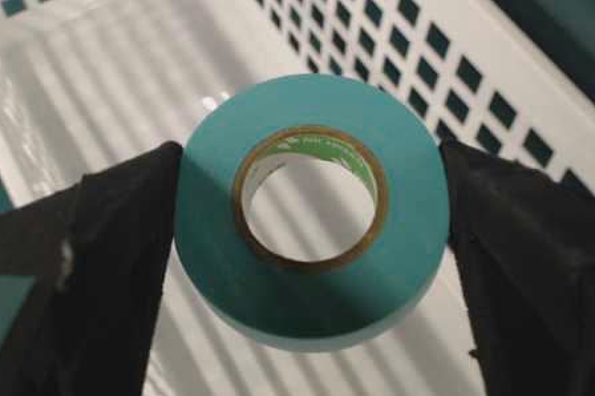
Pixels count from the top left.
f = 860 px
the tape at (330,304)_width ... 44 mm.
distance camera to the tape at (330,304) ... 129 mm.
